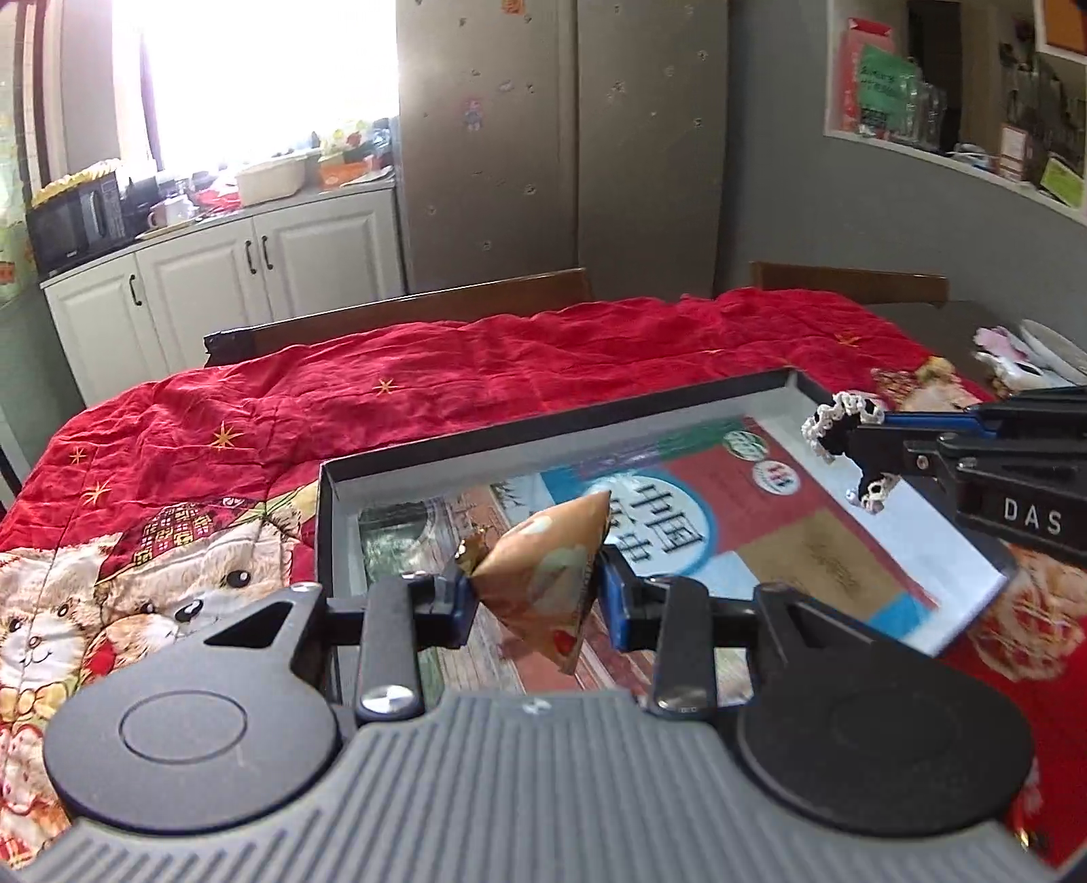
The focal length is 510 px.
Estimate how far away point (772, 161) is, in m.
1.161
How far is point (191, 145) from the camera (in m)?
1.375
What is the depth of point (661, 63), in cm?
105.1
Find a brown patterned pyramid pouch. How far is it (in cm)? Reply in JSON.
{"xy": [547, 570], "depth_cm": 13.0}
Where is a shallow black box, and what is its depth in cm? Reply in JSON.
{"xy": [326, 515], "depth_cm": 23.3}
